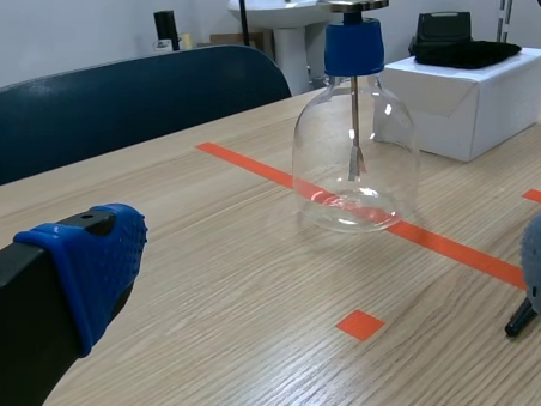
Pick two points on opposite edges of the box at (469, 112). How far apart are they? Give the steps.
Physical size ≈ 8.0 cm
Opposite edges: (466, 71), (473, 158)
Size in pixels = √((473 - 466)² + (158 - 71)²) = 87 px
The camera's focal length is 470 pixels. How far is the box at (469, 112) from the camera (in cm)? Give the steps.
Depth = focal length · physical size / size in pixels = 470 · 8.0 / 87 = 43.2 cm
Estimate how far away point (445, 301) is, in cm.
27.2
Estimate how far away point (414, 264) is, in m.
0.306
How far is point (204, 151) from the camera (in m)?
0.513
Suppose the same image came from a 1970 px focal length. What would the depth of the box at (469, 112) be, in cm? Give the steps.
Depth = focal length · physical size / size in pixels = 1970 · 8.0 / 87 = 181.1 cm
